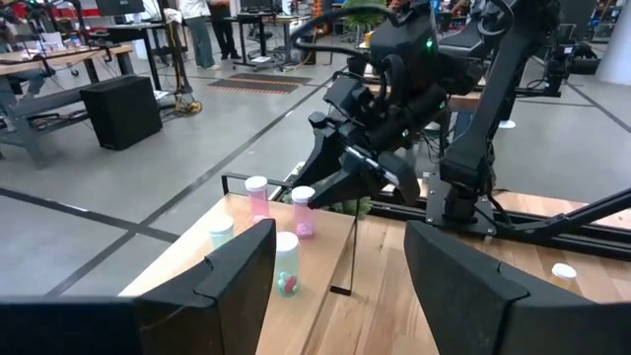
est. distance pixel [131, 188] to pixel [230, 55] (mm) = 3797
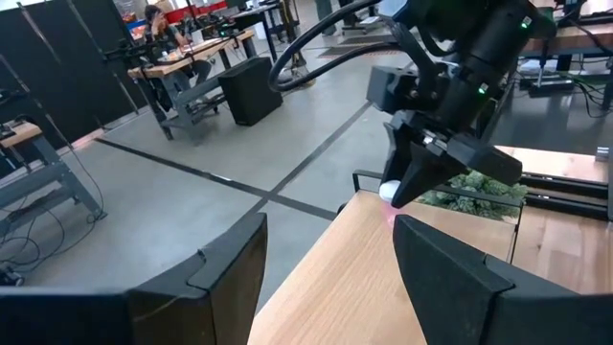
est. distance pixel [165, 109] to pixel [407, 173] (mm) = 3665
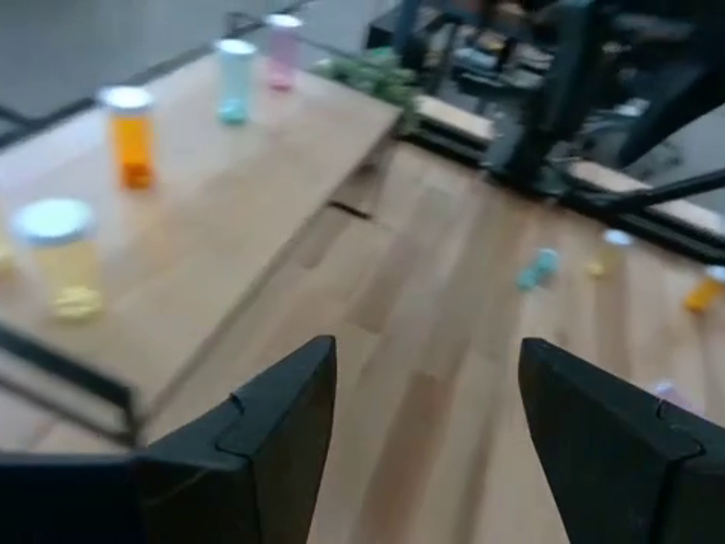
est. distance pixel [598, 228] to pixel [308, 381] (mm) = 709
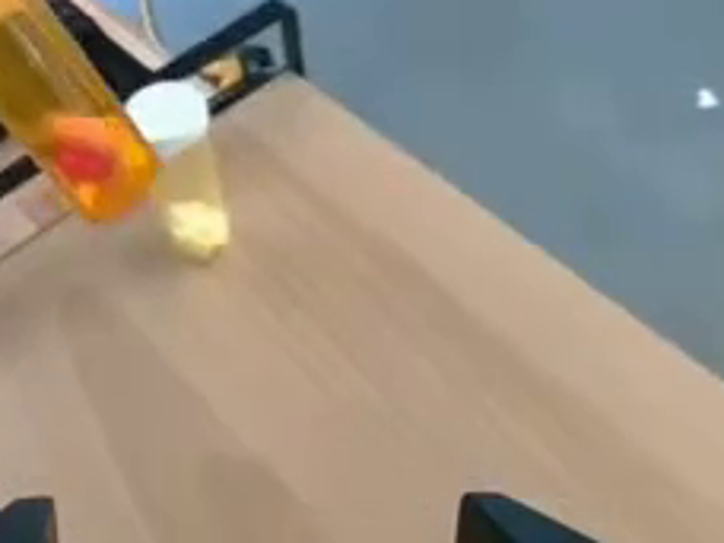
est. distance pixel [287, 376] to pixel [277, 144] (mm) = 105
